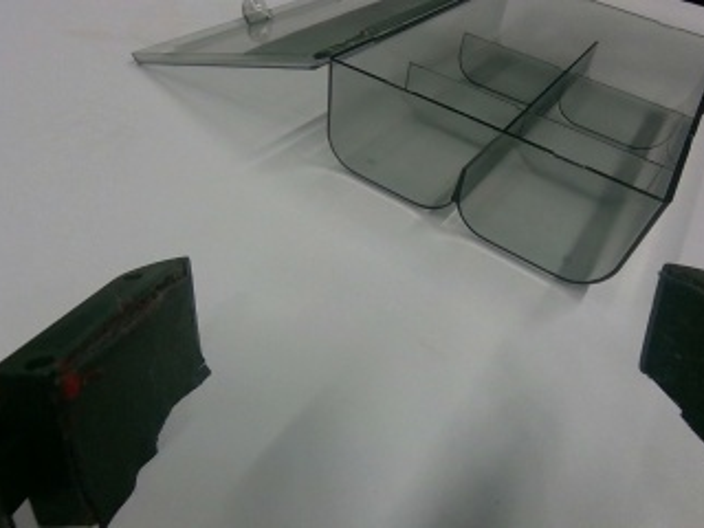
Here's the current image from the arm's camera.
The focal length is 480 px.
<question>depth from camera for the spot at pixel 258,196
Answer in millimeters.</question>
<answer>185 mm</answer>
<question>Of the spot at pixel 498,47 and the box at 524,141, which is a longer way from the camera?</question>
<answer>the spot at pixel 498,47</answer>
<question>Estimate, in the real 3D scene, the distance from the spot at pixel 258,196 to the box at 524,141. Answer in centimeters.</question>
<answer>9.9 cm</answer>
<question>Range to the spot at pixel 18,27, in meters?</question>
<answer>0.265 m</answer>
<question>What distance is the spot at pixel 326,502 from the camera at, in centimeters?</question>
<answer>11.1 cm</answer>
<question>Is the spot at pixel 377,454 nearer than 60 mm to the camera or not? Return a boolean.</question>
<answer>false</answer>
